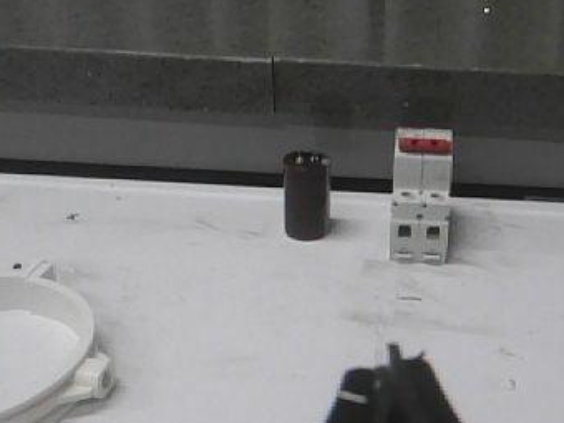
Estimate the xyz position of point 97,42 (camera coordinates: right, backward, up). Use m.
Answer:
(-0.127, -0.585, 0.117)

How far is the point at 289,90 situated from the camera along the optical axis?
55.8 centimetres

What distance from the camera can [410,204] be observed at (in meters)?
0.48

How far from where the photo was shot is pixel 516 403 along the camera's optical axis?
1.250 feet

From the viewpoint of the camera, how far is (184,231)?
54.4 centimetres

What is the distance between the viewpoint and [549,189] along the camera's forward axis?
57.1cm

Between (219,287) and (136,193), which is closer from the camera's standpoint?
(219,287)

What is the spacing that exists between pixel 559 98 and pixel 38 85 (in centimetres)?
35.3

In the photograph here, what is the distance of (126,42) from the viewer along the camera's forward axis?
58.5 centimetres

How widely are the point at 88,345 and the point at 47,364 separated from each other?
0.03 meters

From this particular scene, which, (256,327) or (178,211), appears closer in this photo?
(256,327)

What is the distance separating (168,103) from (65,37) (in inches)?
3.50

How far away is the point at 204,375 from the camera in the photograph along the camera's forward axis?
0.41 meters

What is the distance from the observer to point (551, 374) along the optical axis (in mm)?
398

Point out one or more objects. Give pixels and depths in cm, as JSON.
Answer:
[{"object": "black cylinder", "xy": [304, 193], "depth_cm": 50.9}]

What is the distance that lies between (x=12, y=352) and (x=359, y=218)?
0.23m

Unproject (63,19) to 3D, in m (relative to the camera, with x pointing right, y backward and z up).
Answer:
(-0.162, -0.639, 0.145)

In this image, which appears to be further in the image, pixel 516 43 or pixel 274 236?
pixel 516 43
